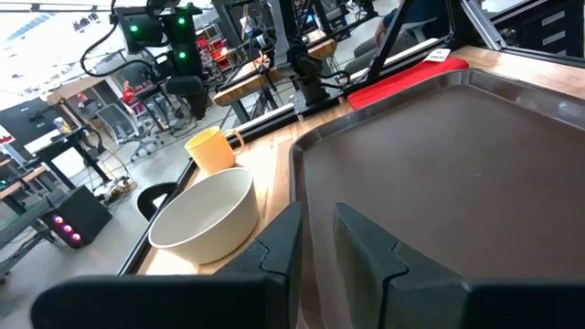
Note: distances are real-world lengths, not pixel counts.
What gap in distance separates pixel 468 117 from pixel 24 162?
413.9cm

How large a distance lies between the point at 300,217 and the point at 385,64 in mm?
738

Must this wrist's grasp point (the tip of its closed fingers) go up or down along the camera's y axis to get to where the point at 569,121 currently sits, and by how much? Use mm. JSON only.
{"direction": "up", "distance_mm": 70}

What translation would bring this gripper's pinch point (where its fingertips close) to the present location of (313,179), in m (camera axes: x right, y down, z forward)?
(0.021, 0.001, 0.369)

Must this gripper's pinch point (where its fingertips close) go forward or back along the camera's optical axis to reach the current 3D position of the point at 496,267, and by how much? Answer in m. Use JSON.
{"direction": "forward", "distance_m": 0.125}

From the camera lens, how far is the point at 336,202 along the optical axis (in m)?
0.400

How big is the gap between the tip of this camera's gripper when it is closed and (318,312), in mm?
199

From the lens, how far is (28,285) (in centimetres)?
270.1

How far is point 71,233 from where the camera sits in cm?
282.5

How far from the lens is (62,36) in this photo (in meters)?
4.343

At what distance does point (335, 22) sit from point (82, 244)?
122.25 inches

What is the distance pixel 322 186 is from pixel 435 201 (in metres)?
0.170

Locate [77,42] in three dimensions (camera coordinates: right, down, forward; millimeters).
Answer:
(-3312, -1894, 4459)

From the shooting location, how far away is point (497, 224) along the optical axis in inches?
10.47

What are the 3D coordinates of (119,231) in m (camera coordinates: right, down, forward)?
(-1.694, 0.626, 2.838)

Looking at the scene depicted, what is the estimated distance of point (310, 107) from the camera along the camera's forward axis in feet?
2.364

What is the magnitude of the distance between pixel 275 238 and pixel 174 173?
11.763 ft

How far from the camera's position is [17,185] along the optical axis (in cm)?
289.6

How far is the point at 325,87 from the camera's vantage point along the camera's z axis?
2.480 ft

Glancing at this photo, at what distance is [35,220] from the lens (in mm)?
2786

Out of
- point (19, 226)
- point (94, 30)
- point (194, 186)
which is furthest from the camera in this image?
point (94, 30)

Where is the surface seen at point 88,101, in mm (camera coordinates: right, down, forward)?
(-3220, -1013, 4571)

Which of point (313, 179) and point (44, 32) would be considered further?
point (44, 32)

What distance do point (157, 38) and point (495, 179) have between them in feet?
1.855

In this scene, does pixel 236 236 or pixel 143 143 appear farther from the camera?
pixel 143 143

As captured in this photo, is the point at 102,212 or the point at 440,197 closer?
the point at 440,197

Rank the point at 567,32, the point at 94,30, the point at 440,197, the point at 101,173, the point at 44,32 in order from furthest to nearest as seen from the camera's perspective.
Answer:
the point at 94,30
the point at 44,32
the point at 101,173
the point at 567,32
the point at 440,197
